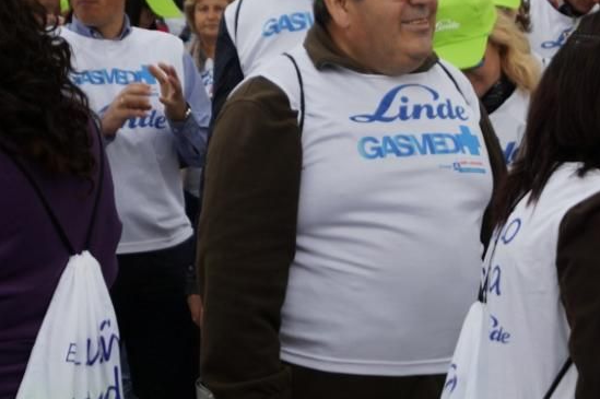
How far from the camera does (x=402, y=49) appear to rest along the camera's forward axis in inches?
154

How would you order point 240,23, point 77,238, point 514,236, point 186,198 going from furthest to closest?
1. point 186,198
2. point 240,23
3. point 77,238
4. point 514,236

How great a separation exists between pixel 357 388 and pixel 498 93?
1985 mm

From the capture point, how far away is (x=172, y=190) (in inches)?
234

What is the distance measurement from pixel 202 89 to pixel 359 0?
2223mm

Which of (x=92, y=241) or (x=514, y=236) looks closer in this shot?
(x=514, y=236)

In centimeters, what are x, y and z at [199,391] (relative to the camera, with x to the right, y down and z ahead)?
(-25, 48, 436)

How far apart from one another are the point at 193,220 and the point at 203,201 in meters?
4.37

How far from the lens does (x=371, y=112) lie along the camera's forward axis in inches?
152

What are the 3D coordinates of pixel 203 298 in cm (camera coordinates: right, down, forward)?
(-21, 22, 385)

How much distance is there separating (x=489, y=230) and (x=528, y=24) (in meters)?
4.05

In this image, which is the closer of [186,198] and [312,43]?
[312,43]

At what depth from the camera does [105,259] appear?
150 inches

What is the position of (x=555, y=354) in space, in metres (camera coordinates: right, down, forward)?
(0.45, 0.27, 3.03)

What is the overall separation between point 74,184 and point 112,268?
0.99ft

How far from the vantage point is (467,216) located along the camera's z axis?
12.9 feet

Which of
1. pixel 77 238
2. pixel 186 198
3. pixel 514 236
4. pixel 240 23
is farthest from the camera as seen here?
pixel 186 198

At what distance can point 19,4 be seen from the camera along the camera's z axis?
12.0ft

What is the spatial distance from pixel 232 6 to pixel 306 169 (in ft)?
6.29

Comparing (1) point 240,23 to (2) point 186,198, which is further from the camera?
(2) point 186,198

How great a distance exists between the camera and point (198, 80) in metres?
6.13

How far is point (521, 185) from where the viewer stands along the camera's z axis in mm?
3204

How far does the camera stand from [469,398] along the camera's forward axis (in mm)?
3196
